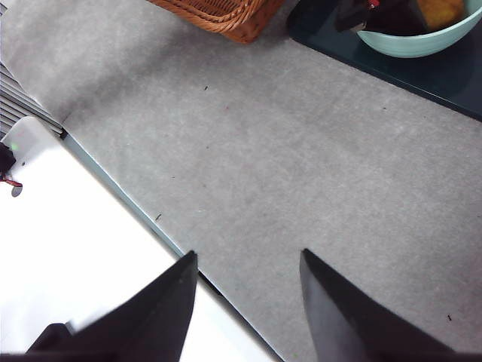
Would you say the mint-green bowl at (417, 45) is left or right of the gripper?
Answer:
Right, I think.
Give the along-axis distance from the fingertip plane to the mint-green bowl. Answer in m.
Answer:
That'd be 0.19 meters.
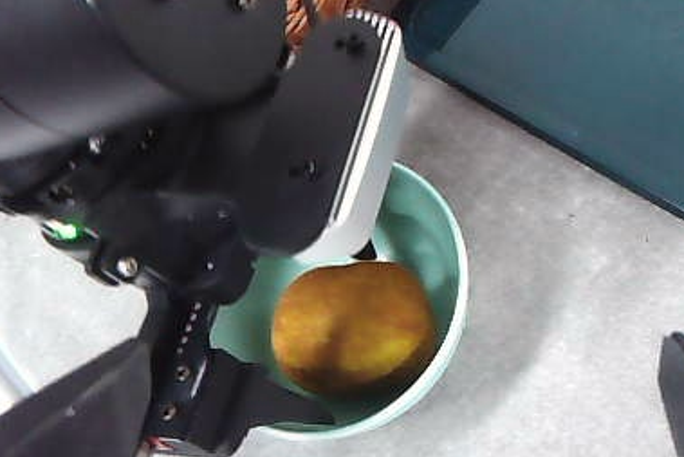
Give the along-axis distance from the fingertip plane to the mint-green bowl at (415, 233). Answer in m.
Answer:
That'd be 0.22 meters.
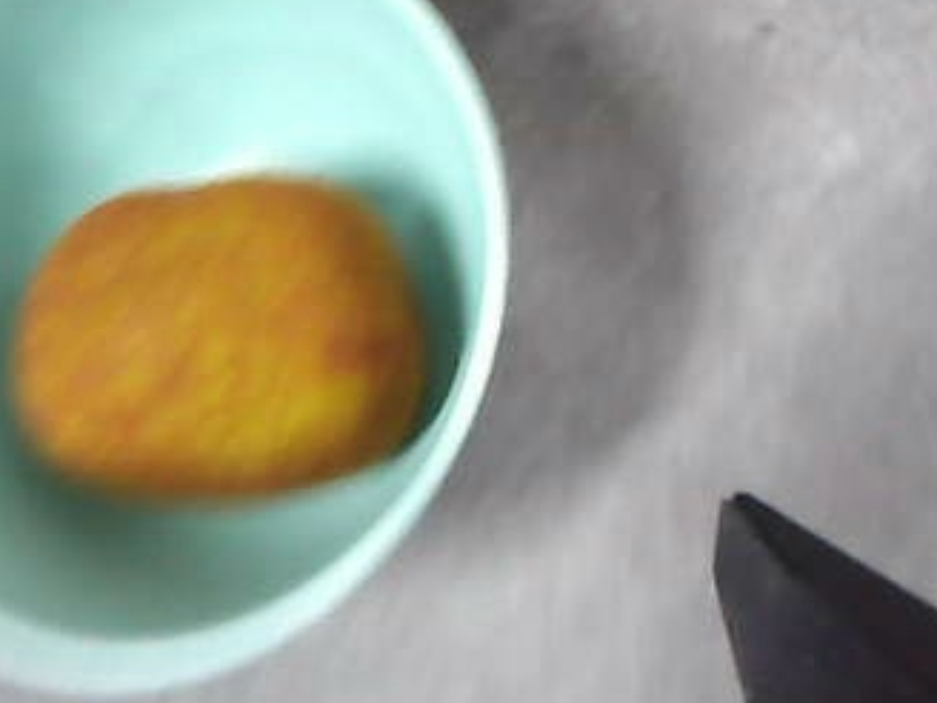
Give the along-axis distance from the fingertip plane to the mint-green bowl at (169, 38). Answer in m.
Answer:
That'd be 0.13 meters.
